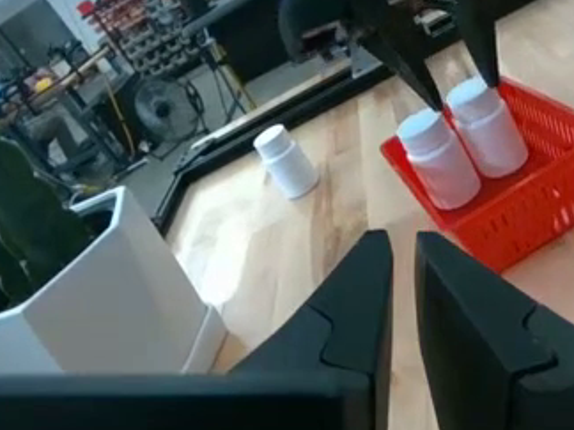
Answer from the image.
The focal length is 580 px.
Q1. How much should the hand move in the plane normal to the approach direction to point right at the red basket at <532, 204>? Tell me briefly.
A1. You'd move 9.8 cm right and 9.0 cm down.

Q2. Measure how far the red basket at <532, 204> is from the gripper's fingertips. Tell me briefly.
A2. The red basket at <532, 204> is 25.5 cm away.

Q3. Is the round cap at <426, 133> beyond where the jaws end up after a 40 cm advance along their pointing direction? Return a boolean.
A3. false

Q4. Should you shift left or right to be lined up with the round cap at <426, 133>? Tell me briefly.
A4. Pretty sure it's right.

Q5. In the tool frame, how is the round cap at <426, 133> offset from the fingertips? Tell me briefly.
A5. Move 4.1 cm right, 6.5 cm down and 28.1 cm forward.

